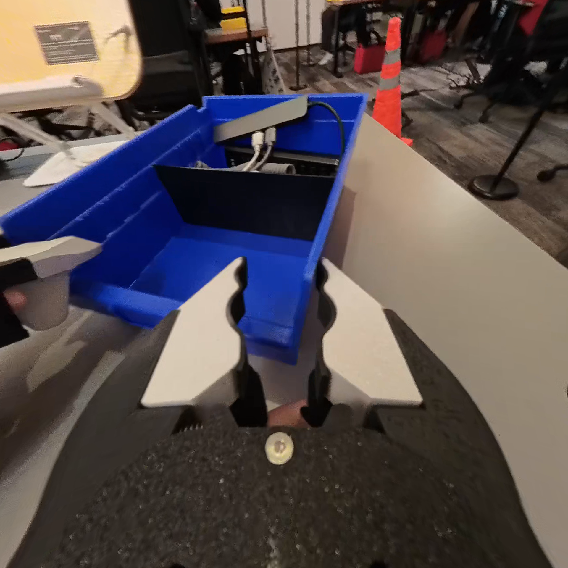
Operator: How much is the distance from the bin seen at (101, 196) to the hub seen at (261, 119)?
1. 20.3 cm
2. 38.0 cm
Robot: 1
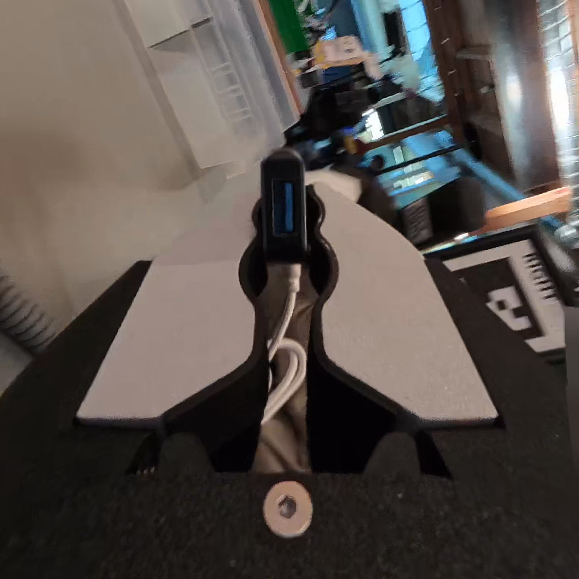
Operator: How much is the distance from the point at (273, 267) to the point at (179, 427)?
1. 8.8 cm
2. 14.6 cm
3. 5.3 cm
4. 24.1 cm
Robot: 4
